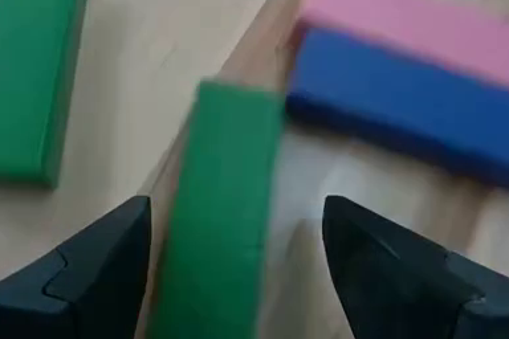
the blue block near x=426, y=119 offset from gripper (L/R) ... right 5cm
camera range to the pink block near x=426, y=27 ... 13cm
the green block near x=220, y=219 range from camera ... 10cm
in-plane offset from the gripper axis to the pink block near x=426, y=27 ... right 6cm, up 4cm
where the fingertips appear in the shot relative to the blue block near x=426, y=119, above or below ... below
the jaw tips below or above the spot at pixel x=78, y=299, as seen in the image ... above
